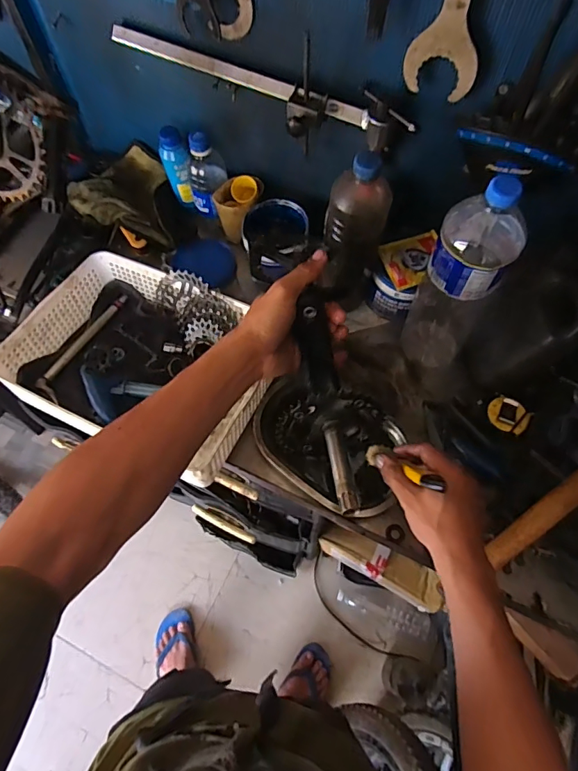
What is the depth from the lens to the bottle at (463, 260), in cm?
58.3
